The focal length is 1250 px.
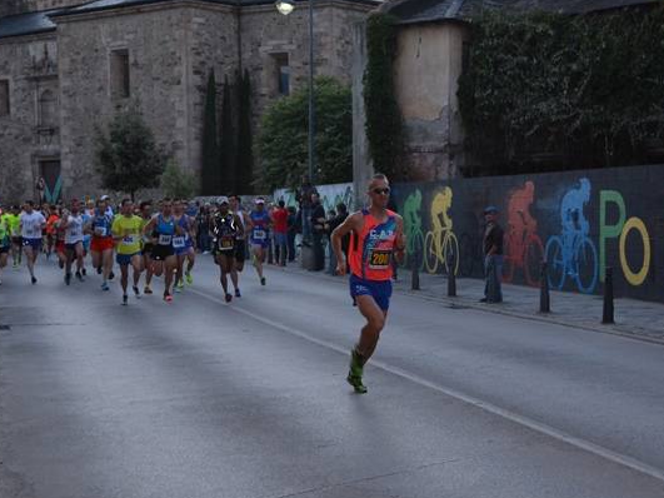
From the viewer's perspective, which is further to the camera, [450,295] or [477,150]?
[477,150]

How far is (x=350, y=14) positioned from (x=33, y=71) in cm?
2214

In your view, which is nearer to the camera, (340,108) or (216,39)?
(340,108)

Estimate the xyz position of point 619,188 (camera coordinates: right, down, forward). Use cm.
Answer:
(503, -106, 2176)

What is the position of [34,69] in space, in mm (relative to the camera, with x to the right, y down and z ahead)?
(-17242, -10389, 73367)

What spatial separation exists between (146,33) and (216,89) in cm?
469

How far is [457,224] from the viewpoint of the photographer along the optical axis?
28765 millimetres

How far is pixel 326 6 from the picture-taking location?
6032 centimetres

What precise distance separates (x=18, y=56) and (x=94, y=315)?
58257 mm

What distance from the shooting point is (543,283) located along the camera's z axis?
63.4 feet

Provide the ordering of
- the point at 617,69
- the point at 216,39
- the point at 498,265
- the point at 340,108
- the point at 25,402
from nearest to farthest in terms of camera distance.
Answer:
the point at 25,402, the point at 498,265, the point at 617,69, the point at 340,108, the point at 216,39

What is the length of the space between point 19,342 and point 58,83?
58061 mm

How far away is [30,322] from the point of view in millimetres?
18788

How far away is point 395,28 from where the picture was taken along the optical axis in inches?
1404

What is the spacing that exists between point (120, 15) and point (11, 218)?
93.8ft

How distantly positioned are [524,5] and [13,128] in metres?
44.6

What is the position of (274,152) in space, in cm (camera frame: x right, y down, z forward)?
(-240, -405, 5262)

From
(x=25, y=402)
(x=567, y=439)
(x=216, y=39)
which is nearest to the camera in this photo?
(x=567, y=439)

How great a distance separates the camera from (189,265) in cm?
2523

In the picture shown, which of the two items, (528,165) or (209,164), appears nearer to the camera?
(528,165)

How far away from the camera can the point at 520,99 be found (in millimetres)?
34310

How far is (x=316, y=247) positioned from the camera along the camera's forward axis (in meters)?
32.2

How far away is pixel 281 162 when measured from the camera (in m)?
51.8
